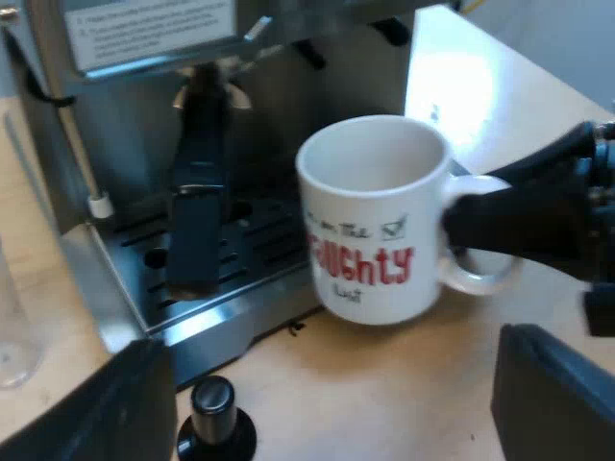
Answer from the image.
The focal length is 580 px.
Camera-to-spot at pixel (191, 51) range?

Roughly 10.1 inches from the viewpoint.

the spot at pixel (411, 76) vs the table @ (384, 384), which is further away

The spot at pixel (411, 76) is the more distant one.

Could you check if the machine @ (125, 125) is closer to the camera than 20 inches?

yes

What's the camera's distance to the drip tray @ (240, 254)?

16.2 inches or so.

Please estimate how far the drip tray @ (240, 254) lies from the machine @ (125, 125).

The distance is about 4.5 inches.

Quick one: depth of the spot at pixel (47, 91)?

Depth: 9.5 inches.

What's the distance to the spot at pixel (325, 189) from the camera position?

I'd say 11.2 inches.

